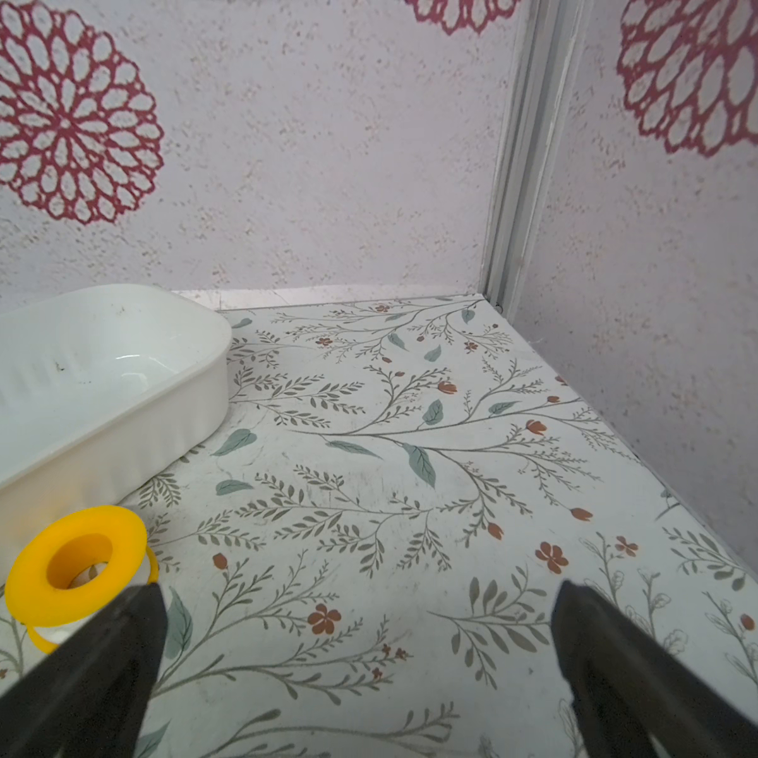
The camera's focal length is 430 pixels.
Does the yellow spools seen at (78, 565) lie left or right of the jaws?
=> Left
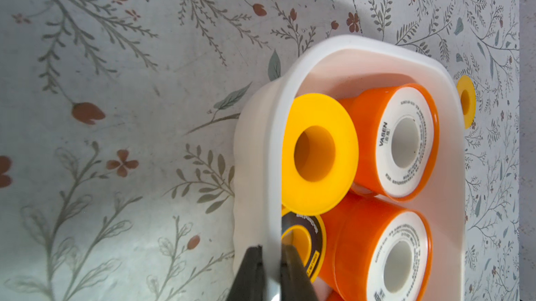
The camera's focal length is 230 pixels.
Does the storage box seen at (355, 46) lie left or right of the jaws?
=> Right
